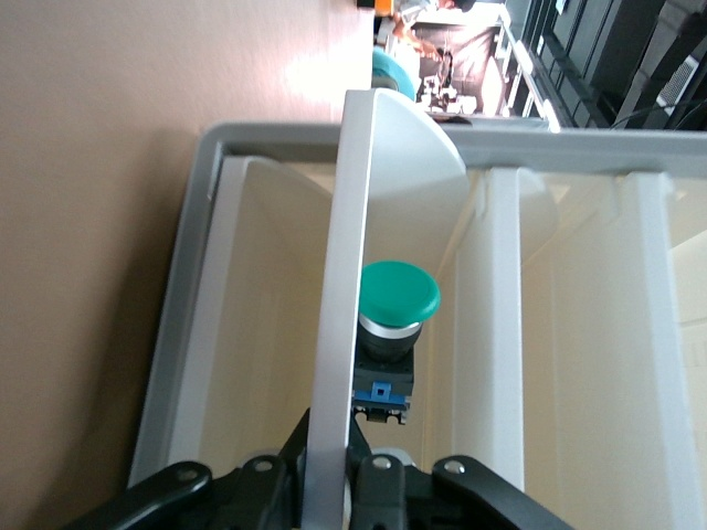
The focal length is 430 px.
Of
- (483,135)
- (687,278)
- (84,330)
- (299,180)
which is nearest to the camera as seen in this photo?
(84,330)

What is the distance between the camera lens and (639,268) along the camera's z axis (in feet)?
0.64

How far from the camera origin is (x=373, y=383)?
22.0 cm

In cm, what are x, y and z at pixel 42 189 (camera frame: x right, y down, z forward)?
(-9.0, -2.3, 12.1)

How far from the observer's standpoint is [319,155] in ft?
0.71

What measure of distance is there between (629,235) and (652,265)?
21 mm

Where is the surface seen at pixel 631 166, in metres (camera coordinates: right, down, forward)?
(0.134, -0.051, 0.207)

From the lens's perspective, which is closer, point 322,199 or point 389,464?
point 389,464

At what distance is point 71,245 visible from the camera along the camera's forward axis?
13.4 centimetres

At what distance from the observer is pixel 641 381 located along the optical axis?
18.5 centimetres

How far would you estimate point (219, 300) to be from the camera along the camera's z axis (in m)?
0.20

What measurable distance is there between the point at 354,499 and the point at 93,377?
0.355 feet

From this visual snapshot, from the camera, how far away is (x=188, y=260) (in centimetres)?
19.6

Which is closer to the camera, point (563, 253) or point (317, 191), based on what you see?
point (317, 191)

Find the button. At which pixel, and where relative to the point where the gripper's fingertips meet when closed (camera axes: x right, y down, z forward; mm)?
[398, 292], offset (29, -52, 27)

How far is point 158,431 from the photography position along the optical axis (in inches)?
6.94

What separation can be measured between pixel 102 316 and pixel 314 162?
0.12 meters

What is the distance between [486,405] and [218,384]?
12.0 cm
